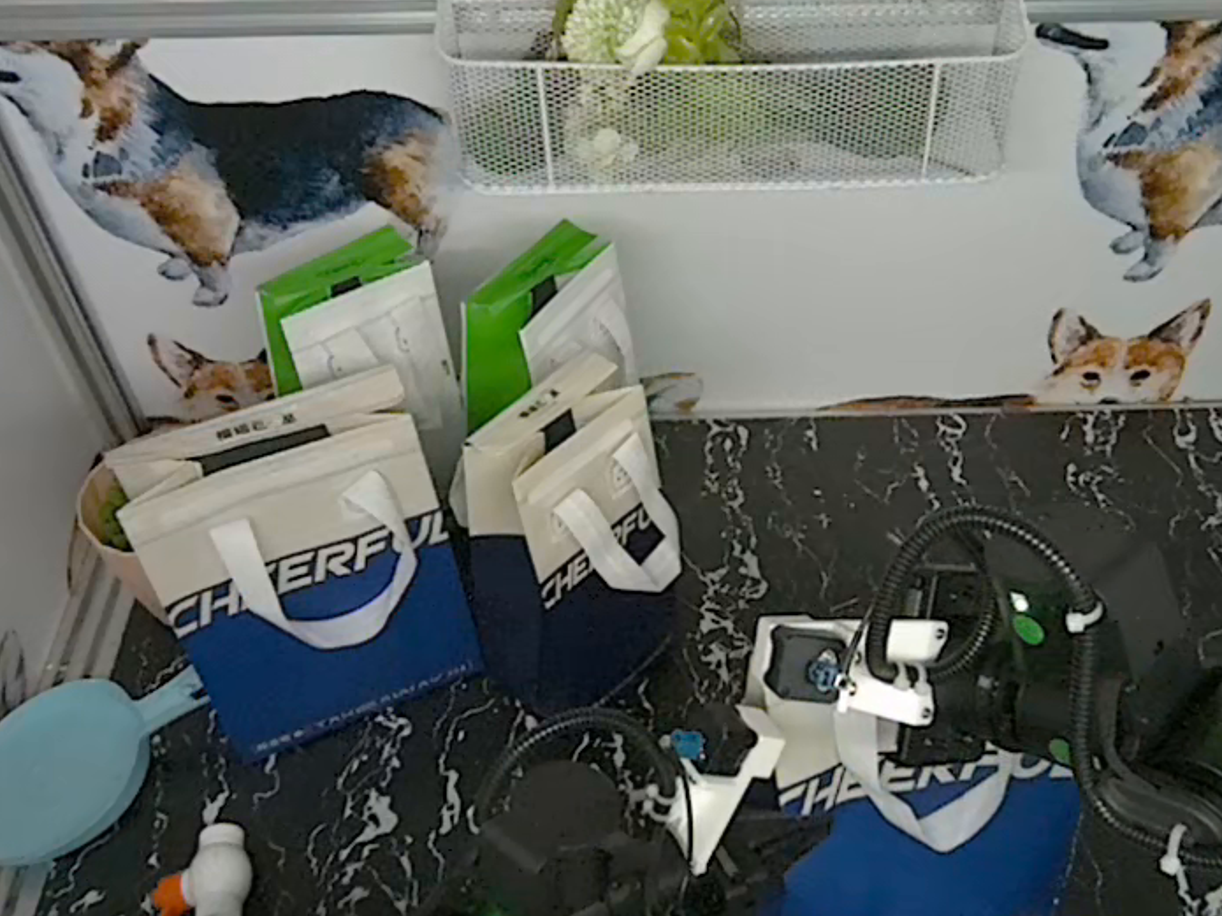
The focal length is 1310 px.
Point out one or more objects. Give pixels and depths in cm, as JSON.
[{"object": "blue white bag", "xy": [299, 552], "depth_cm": 90.4}, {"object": "green white takeout bag", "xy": [364, 313], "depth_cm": 96.6}, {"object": "dark blue white bag", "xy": [574, 568], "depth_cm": 90.1}, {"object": "artificial fern with flower", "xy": [616, 36], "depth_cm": 84.3}]
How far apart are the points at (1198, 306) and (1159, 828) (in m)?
0.80
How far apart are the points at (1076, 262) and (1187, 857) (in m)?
0.75
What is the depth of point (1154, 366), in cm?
125.1
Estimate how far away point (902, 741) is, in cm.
65.3
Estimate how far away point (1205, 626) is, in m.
1.09
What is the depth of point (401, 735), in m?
1.03
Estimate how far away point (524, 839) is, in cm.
65.5
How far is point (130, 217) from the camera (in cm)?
109.5
